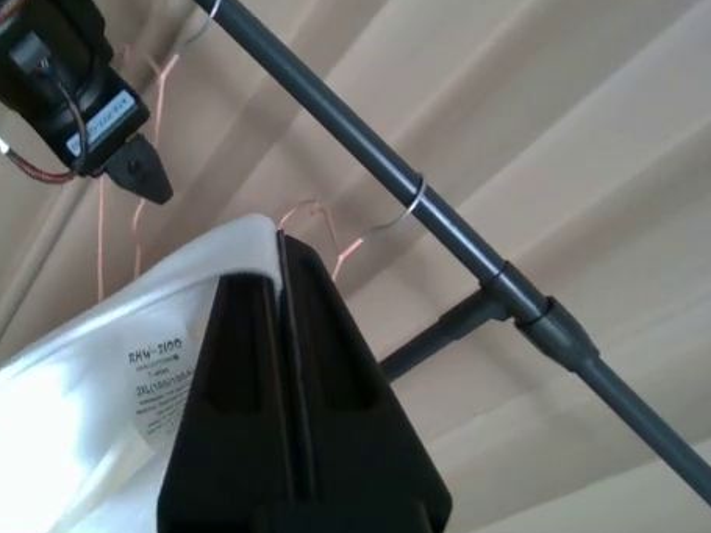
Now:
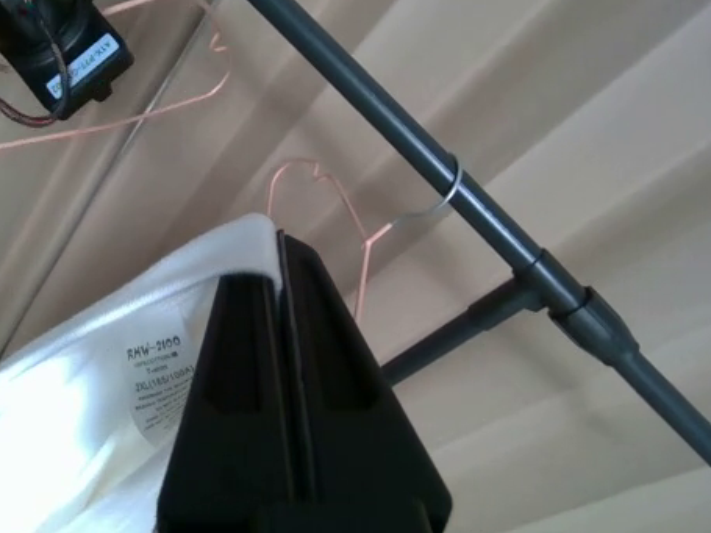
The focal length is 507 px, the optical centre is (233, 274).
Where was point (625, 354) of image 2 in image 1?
[586, 360]
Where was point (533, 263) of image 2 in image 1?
[497, 274]
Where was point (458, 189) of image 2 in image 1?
[421, 202]
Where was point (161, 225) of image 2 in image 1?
[146, 241]
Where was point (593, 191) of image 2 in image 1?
[554, 203]
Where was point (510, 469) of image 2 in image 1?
[488, 473]
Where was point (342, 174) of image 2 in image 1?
[320, 189]
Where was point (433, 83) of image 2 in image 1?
[402, 103]
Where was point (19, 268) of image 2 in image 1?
[6, 285]
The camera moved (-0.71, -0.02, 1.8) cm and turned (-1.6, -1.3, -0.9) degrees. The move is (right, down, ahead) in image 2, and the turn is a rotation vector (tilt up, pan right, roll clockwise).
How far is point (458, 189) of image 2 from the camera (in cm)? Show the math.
Same point in image 1: (421, 202)
Lens distortion: small
Without the rotation = (421, 202) rotated by (1.6, 1.3, 0.9) degrees = (436, 190)
Parallax in x = 436 - 458 = -22 px
Pixels from centre = 436 - 233 = 203 px
Depth = (focal length * move right - pixels from centre * move ahead) / parallax = (507 * (-0.71) - 203 * 1.8) / (-22) = (-359.97 - 365.4) / (-22) = -725.37 / (-22) = 33.0 cm
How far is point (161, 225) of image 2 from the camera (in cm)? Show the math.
Same point in image 1: (146, 241)
Lens distortion: small
Without the rotation = (146, 241) rotated by (1.6, 1.3, 0.9) degrees = (158, 226)
Parallax in x = 158 - 161 = -3 px, too small to triangulate
Estimated depth ≈ 78.1 cm
